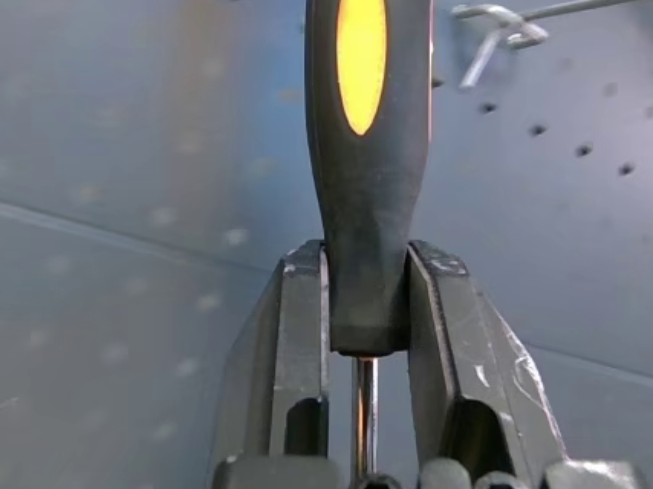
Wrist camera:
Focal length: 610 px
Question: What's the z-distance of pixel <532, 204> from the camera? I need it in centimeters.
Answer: 24.3

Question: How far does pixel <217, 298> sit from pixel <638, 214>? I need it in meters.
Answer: 0.186

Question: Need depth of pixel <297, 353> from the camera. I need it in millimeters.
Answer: 88

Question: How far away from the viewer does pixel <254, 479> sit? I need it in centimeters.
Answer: 6.2

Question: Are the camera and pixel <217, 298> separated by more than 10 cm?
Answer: yes

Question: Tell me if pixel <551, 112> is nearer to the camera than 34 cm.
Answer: yes

